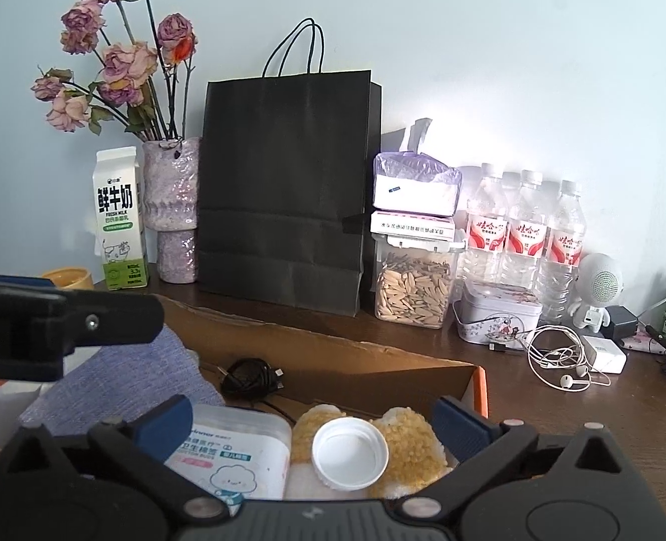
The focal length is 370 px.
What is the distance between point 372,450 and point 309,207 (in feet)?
1.191

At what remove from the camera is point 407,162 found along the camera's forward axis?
415 mm

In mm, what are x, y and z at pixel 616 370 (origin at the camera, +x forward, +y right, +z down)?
(372, 378, 117)

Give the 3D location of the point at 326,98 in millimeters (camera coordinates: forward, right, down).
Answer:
(446, -6, -224)

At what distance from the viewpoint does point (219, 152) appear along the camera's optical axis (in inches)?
19.96

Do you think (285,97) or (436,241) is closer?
(436,241)

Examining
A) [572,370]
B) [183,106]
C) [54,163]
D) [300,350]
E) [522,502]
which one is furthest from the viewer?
[54,163]

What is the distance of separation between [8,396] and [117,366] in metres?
0.108

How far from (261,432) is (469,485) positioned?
0.452ft

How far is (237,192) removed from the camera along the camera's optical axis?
0.516 m

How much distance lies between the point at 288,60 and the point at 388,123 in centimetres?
19.4

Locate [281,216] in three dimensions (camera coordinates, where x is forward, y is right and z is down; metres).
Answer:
(0.506, -0.071, -0.074)

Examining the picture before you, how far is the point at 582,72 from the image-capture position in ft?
1.374

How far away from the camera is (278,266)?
522 millimetres

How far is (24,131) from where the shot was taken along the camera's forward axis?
74.9 cm

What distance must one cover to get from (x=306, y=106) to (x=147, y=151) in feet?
0.853

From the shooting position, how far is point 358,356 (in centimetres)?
29.1

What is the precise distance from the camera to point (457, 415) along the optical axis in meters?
0.107

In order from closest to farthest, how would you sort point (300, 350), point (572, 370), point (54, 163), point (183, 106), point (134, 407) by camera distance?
point (134, 407) → point (300, 350) → point (572, 370) → point (183, 106) → point (54, 163)

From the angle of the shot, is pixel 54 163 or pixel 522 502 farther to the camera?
pixel 54 163

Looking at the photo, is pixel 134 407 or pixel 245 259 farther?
pixel 245 259

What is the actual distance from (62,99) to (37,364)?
0.559 m

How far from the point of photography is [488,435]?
88 mm
